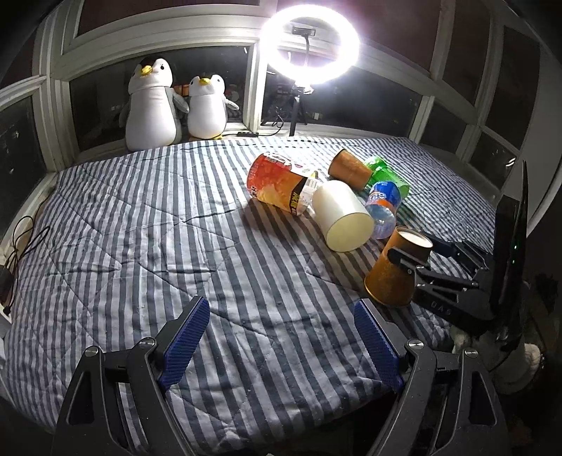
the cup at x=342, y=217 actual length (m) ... 0.111
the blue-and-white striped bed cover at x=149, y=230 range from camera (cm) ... 29.5
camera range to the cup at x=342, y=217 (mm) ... 272
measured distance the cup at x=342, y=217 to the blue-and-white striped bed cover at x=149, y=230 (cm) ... 28.8
